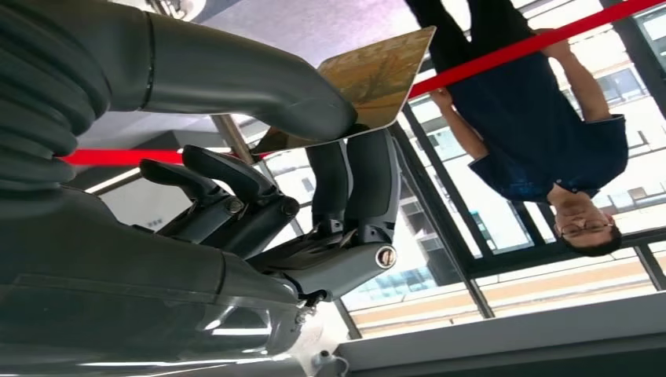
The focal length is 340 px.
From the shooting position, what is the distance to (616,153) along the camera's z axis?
110.2 centimetres

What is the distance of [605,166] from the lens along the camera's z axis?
43.46 inches

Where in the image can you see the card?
[376, 75]
